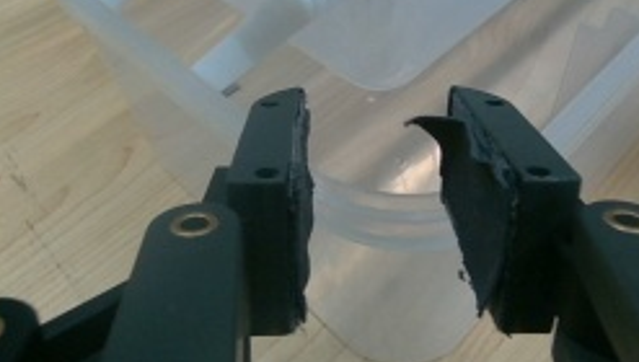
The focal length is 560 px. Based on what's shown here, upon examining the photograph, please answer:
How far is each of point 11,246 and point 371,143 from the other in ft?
0.53

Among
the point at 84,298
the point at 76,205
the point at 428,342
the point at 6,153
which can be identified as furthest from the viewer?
the point at 6,153

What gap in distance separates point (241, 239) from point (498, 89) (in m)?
0.23

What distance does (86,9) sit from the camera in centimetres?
18.6

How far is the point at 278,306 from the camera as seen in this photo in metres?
0.09

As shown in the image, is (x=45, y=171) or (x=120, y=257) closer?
(x=120, y=257)

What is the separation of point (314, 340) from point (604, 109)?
0.13 m

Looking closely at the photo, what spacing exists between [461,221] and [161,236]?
5.4 cm

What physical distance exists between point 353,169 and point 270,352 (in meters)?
0.09

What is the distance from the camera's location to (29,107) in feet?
0.98

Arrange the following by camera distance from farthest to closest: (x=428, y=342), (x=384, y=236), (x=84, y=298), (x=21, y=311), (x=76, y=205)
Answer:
(x=76, y=205), (x=84, y=298), (x=428, y=342), (x=384, y=236), (x=21, y=311)

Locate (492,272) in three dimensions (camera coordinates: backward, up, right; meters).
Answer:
(-0.087, -0.014, 0.027)

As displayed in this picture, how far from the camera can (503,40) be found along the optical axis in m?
0.30

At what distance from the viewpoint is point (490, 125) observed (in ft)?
0.31

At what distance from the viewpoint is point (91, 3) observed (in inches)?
7.35

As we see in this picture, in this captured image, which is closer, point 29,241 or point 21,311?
point 21,311

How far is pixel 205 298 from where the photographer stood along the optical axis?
0.06 m

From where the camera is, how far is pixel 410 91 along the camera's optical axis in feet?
0.91

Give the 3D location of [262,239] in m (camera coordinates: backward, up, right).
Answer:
(-0.084, -0.008, -0.008)

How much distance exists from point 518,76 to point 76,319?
256mm

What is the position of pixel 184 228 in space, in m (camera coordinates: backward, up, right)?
(-0.078, -0.006, -0.018)

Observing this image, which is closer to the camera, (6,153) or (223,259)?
(223,259)

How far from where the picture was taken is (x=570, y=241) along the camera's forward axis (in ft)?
0.26
